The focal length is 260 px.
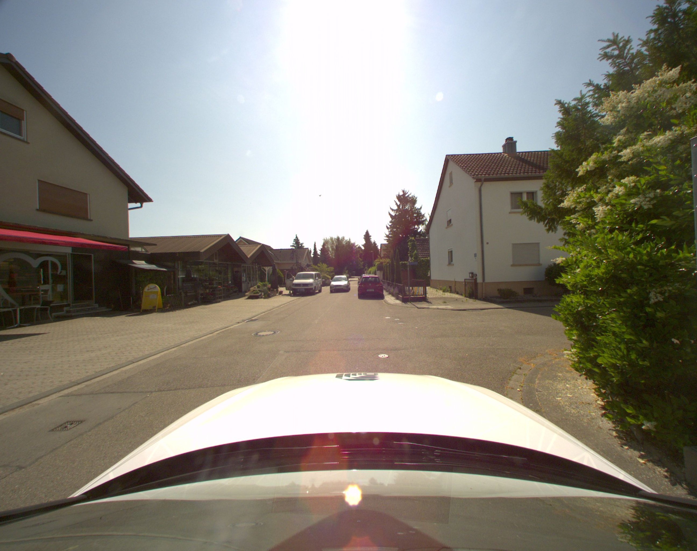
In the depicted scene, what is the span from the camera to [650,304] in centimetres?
207

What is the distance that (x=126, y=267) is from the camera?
14231 millimetres

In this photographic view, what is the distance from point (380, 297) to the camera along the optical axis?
18.0 meters

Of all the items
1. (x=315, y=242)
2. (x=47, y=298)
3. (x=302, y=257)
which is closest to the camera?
(x=47, y=298)

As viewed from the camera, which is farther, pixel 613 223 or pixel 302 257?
pixel 302 257

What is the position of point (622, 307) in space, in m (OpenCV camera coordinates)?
(2.36, 0.29, 2.28)

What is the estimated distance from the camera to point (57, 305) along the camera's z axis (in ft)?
36.7

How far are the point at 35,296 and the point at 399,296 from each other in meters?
16.7

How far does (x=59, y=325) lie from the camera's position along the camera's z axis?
952cm

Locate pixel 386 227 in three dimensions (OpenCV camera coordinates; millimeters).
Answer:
(7485, -10237, 58658)

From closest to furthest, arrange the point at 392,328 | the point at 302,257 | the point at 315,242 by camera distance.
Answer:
the point at 392,328 → the point at 302,257 → the point at 315,242

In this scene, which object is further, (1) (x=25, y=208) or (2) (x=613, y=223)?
(1) (x=25, y=208)

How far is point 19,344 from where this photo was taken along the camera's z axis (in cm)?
703

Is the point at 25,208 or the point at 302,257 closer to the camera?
the point at 25,208

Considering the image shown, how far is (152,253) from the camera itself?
15789mm

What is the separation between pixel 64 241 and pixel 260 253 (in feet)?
57.2

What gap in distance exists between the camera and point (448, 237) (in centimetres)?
1854

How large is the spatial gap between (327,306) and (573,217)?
11.2m

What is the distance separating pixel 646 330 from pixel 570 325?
0.98 meters

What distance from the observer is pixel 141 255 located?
15.2m

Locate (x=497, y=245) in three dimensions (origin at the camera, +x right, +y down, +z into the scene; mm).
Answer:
(7784, -1501, 14047)

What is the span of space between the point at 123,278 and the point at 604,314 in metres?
19.0

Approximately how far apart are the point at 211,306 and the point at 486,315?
46.6 feet
